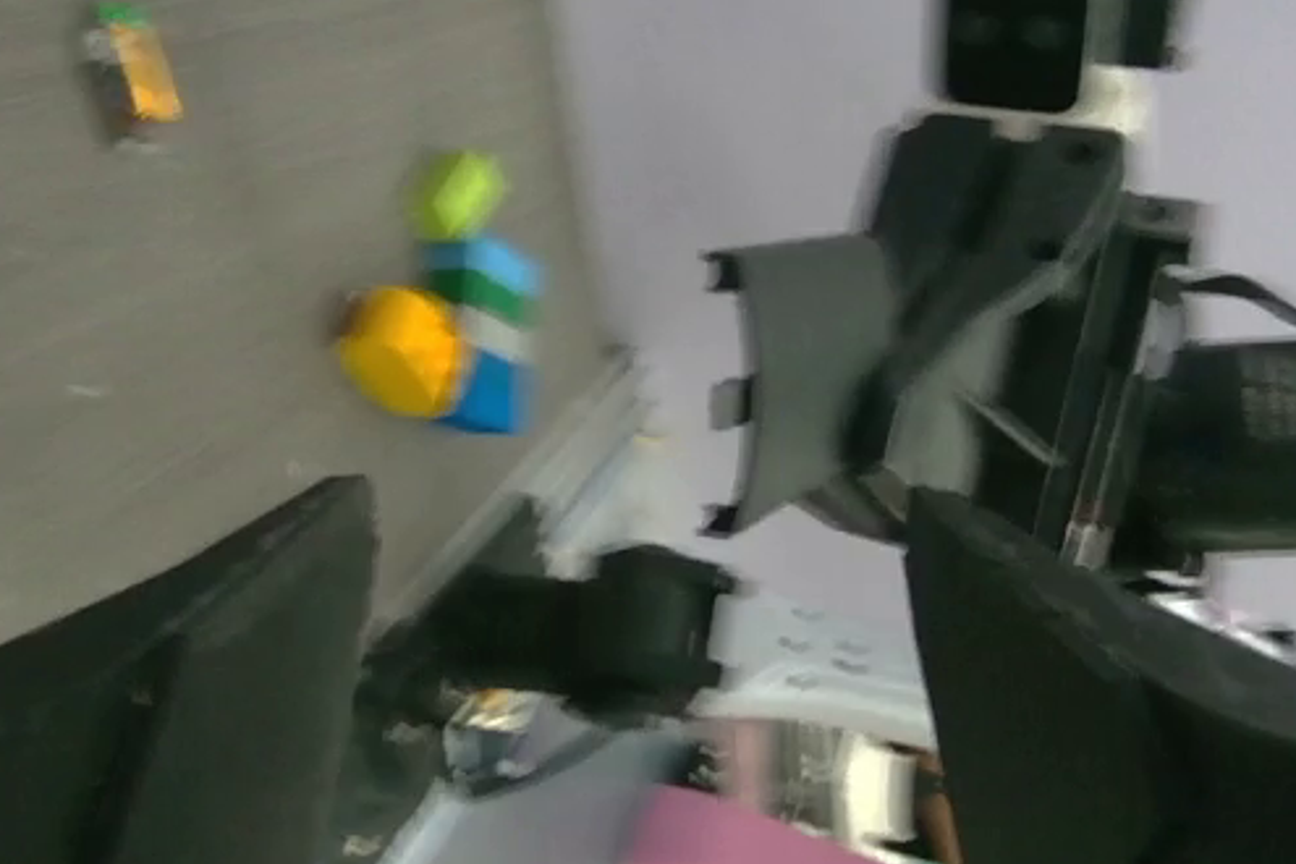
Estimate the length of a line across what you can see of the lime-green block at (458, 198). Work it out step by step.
Physical span ≈ 4.6 cm
Edge pixels: (458, 153), (458, 239)
Apparent span = 239 - 153 = 86 px
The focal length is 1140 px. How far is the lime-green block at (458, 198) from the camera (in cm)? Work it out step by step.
Depth = focal length * physical span / apparent span = 1140 * 4.6 / 86 = 61.0 cm
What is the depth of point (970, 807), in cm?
11.7
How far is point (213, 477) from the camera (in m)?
0.453
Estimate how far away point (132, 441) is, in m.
0.412
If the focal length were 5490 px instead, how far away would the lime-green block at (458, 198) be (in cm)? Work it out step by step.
Depth = focal length * physical span / apparent span = 5490 * 4.6 / 86 = 293.7 cm
